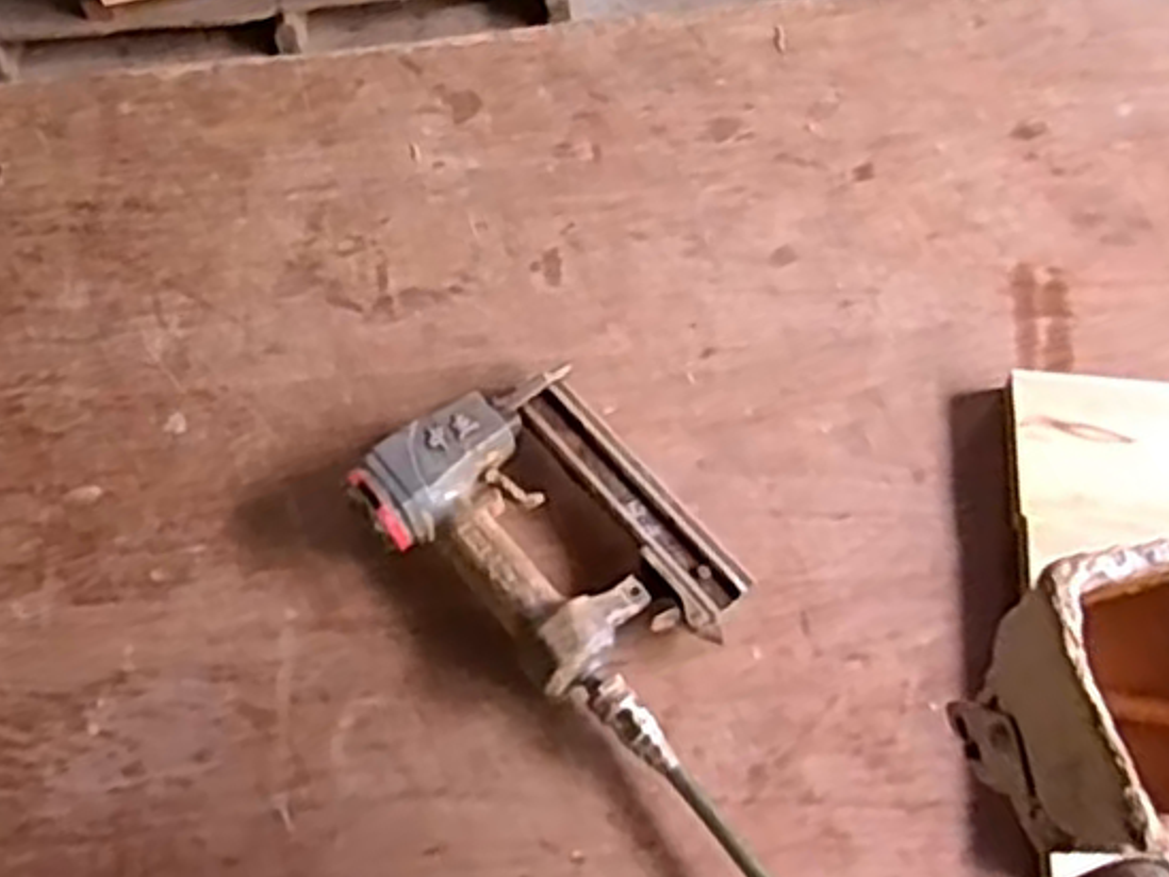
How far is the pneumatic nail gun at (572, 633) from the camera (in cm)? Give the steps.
Edges: (350, 470), (673, 772)
Actual size ≈ 28.1 cm
Size in pixels = √((673 − 350)² + (772 − 470)²) = 442 px
Focal length ≈ 1200 px
Depth = focal length × actual size / size in pixels = 1200 × 28.1 / 442 = 76.3 cm
